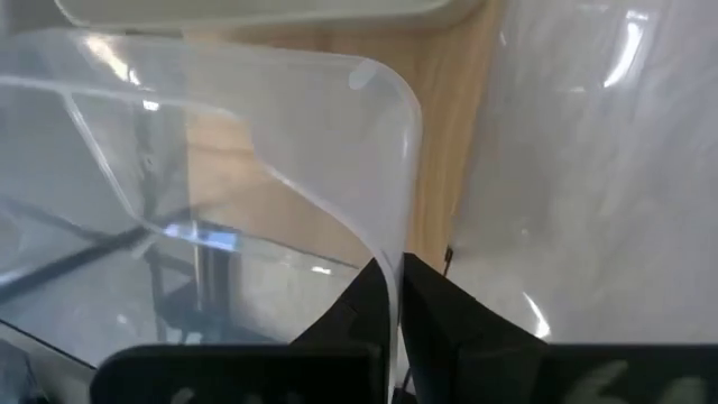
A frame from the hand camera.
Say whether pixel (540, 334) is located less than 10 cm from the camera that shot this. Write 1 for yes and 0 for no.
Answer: 0
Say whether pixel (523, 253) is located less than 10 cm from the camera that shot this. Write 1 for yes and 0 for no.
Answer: 0
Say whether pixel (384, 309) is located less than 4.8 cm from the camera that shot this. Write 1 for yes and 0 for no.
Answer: 0
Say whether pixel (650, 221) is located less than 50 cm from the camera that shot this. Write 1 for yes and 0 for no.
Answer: 1
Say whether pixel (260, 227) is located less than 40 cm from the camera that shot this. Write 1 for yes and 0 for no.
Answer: 1
